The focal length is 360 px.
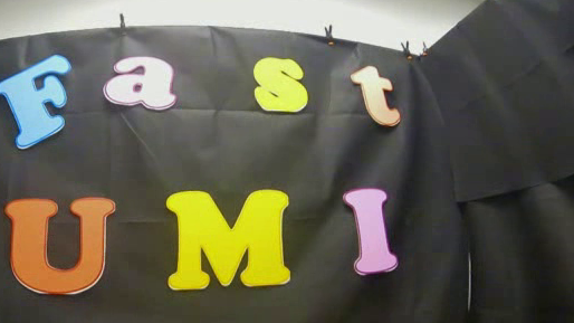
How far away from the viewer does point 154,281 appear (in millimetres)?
823

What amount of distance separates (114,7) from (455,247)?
191.6 cm

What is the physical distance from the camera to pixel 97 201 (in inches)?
33.25

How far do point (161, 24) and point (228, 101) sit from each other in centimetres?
47.1

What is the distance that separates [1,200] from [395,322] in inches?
49.15

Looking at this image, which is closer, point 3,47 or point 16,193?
point 16,193

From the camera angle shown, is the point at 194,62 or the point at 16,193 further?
the point at 194,62

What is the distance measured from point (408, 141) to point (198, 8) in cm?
121.6

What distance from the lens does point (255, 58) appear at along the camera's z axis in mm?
1209

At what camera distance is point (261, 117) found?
3.646 feet

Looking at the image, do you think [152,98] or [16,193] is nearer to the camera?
[16,193]

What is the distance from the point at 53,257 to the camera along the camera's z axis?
752 millimetres

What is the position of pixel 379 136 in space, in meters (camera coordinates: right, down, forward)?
(0.320, -0.104, 1.205)

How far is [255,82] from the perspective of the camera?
1164 mm

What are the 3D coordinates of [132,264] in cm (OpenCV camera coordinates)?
(-39.3, 29.9, 81.8)

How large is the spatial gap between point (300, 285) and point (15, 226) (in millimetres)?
825

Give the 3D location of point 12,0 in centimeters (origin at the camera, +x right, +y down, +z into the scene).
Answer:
(-143.4, -122.5, 147.5)

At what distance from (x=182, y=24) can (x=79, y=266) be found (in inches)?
40.89

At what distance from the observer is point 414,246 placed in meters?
1.10

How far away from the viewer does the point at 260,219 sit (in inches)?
38.63

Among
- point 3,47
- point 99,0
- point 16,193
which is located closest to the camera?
point 16,193

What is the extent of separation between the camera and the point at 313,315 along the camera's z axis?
0.92 metres

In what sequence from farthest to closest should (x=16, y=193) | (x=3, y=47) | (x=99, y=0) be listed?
(x=99, y=0), (x=3, y=47), (x=16, y=193)
